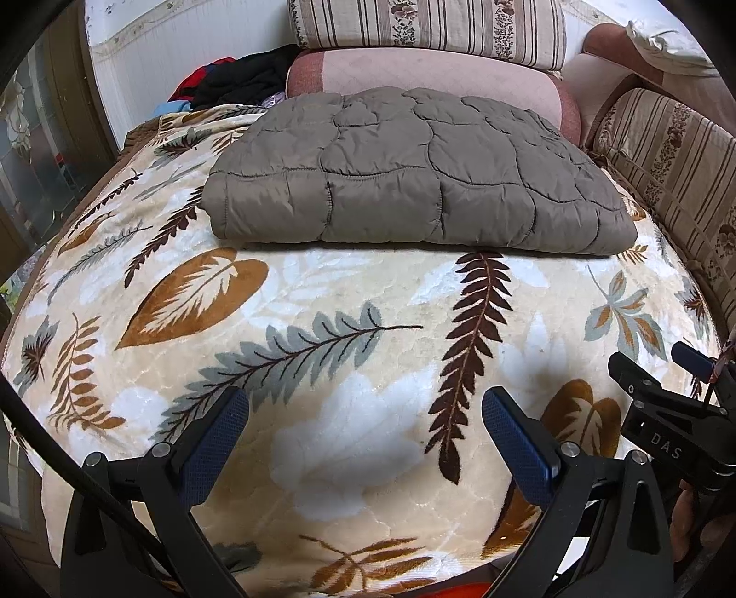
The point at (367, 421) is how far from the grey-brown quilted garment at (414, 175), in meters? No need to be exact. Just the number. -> 0.20
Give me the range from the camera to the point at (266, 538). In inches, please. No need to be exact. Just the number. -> 5
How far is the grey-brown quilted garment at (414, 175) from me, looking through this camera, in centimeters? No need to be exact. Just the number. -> 22
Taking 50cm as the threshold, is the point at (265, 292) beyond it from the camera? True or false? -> False.
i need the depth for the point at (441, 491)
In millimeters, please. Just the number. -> 150
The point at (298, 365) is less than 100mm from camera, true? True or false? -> False.
